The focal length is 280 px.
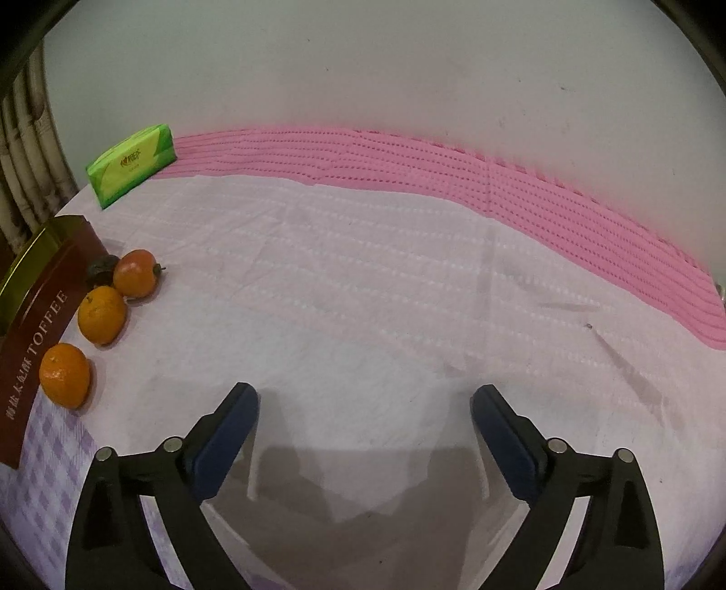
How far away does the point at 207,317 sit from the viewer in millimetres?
136

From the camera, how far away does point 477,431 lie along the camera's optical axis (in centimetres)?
10.3

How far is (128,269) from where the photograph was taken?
4.92 inches

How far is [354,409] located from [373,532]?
0.172ft

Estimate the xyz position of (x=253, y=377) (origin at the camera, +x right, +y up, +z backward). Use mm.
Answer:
(-51, -30, -118)

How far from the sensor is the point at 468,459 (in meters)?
0.097

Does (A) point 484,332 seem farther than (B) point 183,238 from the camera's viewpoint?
No

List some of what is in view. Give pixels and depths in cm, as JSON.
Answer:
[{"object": "tablecloth", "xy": [363, 295], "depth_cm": 14.5}, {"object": "reddish fruit", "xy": [135, 273], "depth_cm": 12.7}]

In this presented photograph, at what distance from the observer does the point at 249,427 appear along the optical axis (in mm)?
97

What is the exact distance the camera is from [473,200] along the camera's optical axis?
207 millimetres

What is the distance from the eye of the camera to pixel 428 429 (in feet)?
0.345

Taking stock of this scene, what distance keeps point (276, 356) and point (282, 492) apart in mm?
61

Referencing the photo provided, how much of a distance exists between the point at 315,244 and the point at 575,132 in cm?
31.1

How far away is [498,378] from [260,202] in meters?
0.206

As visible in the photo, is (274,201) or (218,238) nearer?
(218,238)

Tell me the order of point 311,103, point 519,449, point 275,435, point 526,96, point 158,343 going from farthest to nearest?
point 311,103 > point 526,96 > point 158,343 > point 275,435 > point 519,449

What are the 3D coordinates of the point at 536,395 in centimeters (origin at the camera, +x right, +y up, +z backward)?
(8.1, -4.0, -11.1)

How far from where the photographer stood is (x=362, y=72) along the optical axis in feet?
0.773
